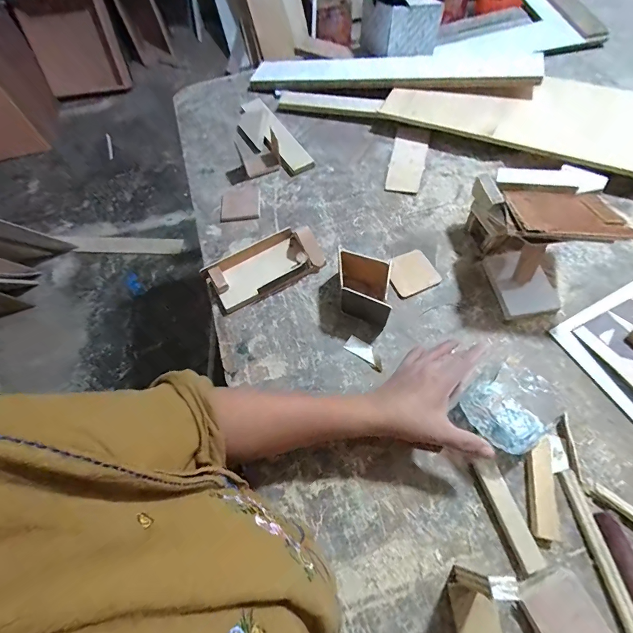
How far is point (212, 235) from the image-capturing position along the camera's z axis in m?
0.608

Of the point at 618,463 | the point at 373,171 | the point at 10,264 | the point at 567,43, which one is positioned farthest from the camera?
the point at 10,264

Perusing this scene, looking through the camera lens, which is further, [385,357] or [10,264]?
[10,264]

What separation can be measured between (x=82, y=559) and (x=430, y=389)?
1.044 feet

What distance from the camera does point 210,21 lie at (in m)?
2.116

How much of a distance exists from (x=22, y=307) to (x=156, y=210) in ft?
2.353

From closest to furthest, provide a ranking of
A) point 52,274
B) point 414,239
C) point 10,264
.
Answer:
point 414,239 → point 10,264 → point 52,274

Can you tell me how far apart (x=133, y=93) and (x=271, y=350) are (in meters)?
2.351

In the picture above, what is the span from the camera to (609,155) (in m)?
0.569

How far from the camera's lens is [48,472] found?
6.47 inches

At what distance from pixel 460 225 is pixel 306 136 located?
35.5 centimetres

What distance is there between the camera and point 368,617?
360 mm

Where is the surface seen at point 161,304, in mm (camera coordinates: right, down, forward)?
(-675, -53, 1546)

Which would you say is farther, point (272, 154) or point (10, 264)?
point (10, 264)

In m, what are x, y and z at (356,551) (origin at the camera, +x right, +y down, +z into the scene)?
(0.043, 0.255, 0.385)

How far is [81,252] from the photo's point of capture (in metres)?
1.700

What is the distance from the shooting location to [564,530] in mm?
378

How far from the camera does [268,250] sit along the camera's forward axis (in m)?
0.562

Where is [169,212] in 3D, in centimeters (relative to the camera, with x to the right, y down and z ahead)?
(-71.9, -51.1, 174.2)

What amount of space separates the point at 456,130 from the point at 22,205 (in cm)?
248.9

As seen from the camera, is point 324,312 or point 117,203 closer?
point 324,312

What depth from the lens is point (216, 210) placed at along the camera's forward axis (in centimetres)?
62.7

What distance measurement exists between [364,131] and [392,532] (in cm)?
67.9
